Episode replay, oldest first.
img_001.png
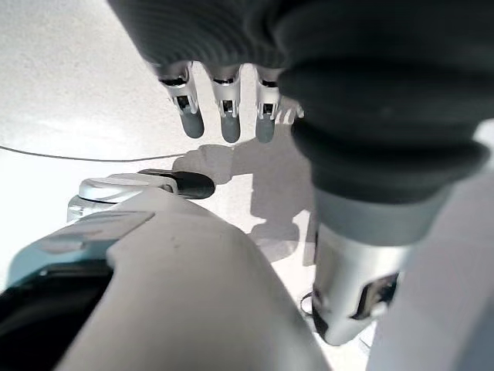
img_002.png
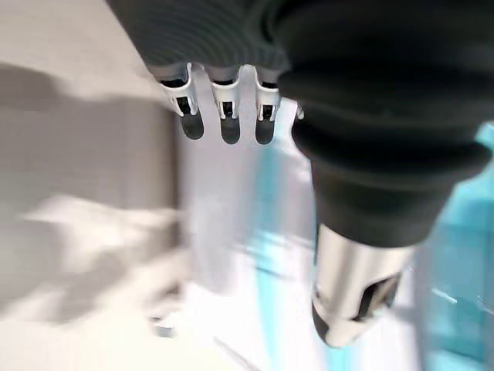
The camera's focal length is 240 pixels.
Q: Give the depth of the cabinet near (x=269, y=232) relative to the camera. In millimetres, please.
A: approx. 375 mm
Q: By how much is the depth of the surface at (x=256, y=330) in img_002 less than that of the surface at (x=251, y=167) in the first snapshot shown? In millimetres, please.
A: 306 mm
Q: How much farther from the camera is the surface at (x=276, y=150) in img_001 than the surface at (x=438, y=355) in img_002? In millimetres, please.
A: 481 mm
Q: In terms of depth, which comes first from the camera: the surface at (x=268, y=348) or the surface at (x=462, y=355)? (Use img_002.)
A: the surface at (x=462, y=355)
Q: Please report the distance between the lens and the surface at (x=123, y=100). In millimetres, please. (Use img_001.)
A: approx. 609 mm
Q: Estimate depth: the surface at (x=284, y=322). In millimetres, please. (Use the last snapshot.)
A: approx. 362 mm
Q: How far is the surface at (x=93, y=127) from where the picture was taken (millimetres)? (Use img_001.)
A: approx. 599 mm
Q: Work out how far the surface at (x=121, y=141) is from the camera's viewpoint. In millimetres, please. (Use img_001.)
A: approx. 618 mm
